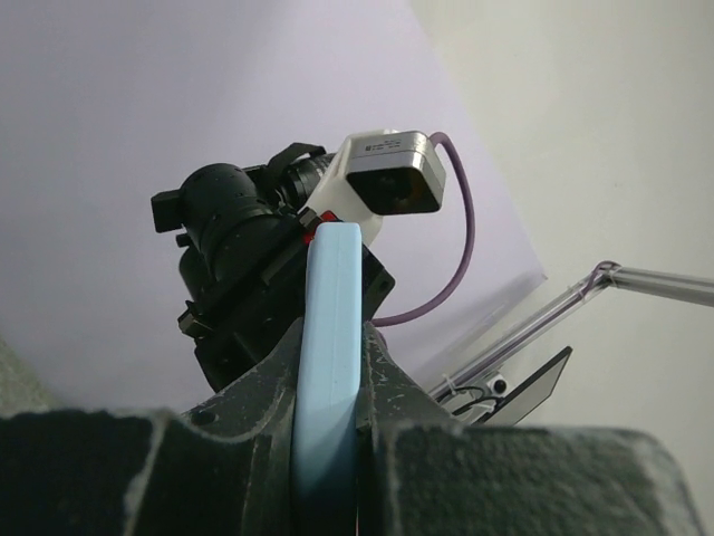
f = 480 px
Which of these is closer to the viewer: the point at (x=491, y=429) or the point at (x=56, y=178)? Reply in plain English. The point at (x=491, y=429) is closer to the camera.
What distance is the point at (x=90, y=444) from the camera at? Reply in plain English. Somewhere near 1.3 inches.
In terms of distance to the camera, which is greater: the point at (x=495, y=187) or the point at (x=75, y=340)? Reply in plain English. The point at (x=495, y=187) is the farther one.
